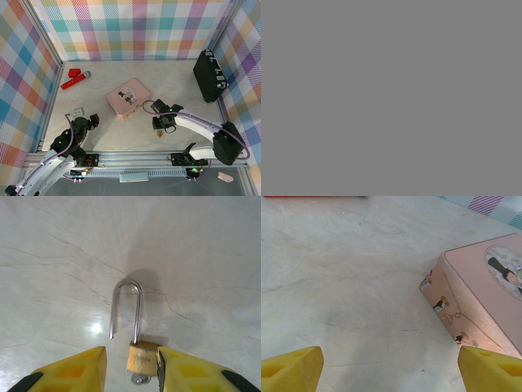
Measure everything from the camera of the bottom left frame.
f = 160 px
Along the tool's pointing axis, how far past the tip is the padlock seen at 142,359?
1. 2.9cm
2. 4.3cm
1. 2.9cm
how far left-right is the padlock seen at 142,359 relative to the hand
Right 1.0cm
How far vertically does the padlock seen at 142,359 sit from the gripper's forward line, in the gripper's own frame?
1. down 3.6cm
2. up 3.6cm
1. down 3.6cm
